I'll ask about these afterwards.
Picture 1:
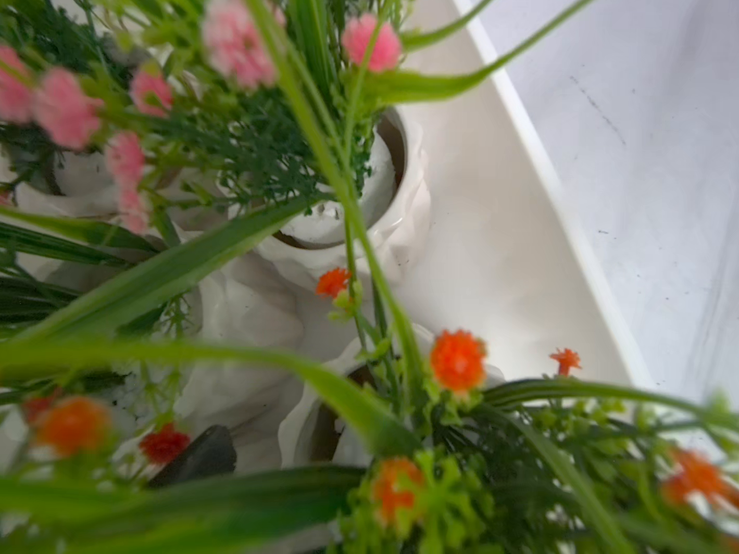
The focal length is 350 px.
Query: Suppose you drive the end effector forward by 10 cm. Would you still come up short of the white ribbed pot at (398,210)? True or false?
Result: False
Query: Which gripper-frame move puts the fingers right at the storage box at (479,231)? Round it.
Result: 5 cm right, then 0 cm up, then 12 cm forward
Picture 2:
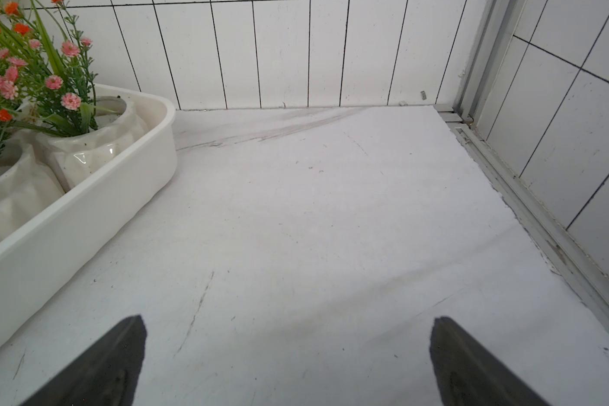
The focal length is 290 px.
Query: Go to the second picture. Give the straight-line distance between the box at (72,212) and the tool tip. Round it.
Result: 18 cm
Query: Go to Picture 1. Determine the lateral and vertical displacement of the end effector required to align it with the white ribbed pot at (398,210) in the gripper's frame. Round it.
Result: 0 cm right, then 4 cm up
